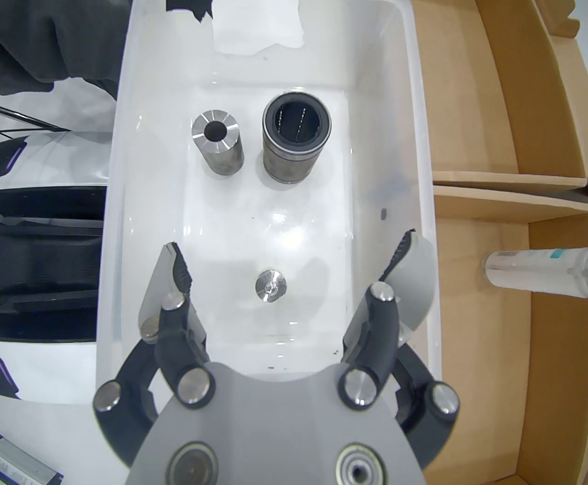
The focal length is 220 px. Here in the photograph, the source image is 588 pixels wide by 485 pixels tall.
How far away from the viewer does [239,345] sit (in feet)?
0.707

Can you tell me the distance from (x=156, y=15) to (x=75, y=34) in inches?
9.08

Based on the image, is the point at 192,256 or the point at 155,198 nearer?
the point at 155,198

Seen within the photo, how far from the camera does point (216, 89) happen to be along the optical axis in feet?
0.735

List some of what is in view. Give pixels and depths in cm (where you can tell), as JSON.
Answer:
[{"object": "small steel stud", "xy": [271, 286], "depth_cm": 17.0}, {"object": "clear tray", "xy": [415, 136]}, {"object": "black-rimmed bearing sleeve", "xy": [295, 136]}]

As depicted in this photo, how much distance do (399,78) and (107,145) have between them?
21.36 inches

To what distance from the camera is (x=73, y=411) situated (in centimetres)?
38.8

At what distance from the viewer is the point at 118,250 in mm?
117

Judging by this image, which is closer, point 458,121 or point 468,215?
point 468,215

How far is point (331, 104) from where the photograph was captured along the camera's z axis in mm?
237

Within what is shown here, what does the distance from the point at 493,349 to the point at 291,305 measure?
9.30 inches

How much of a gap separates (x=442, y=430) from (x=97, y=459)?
66.5 cm

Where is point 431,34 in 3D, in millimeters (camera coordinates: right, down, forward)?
(176, -265, 254)

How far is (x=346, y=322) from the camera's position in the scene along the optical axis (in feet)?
0.753

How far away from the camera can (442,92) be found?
250mm

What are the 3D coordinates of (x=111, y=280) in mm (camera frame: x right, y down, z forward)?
(-99, 21, 115)

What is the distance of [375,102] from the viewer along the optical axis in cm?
19.3

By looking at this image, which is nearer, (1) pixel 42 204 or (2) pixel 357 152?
(2) pixel 357 152
